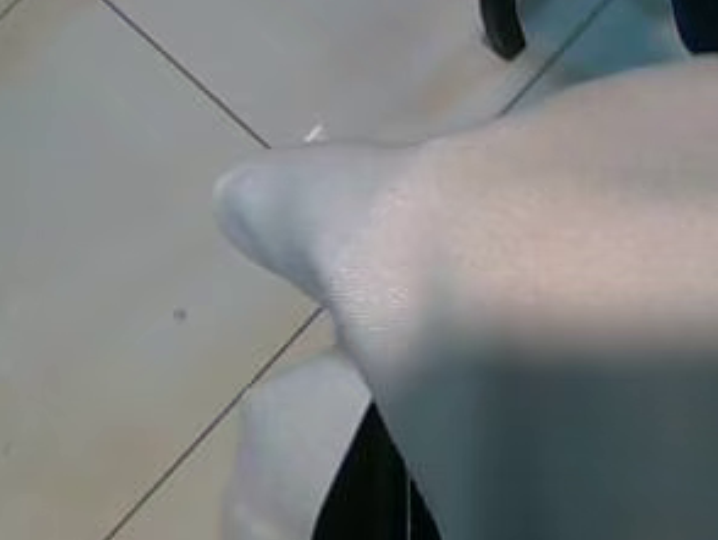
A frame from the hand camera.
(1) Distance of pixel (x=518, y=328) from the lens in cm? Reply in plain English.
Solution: About 6.7 cm from the camera.
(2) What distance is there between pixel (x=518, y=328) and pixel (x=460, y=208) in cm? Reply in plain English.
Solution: Looks like 1.2 cm.
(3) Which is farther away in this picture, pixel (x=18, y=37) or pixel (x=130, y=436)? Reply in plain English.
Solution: The farther one is pixel (x=18, y=37).
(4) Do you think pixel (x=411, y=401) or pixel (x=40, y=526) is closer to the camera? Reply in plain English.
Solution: The nearer one is pixel (x=411, y=401).
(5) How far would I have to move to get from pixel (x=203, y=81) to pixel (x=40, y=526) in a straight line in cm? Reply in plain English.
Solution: It's about 42.6 cm.
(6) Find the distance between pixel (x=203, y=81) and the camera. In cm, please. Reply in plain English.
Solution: It's roughly 95.9 cm from the lens.
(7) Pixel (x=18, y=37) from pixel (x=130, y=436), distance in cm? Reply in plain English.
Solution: It's about 46.8 cm.
